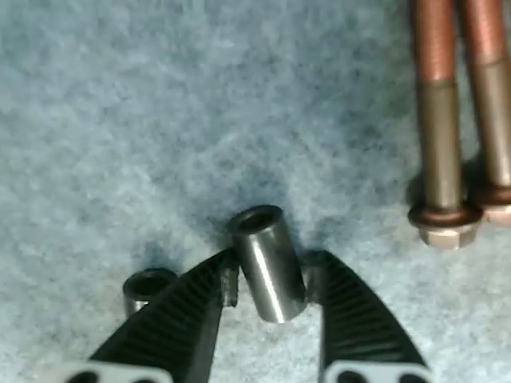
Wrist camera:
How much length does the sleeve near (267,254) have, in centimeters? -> It measures roughly 3.7cm.
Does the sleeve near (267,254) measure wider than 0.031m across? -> Nope.
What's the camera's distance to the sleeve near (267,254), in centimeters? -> Somewhere near 10.2cm.
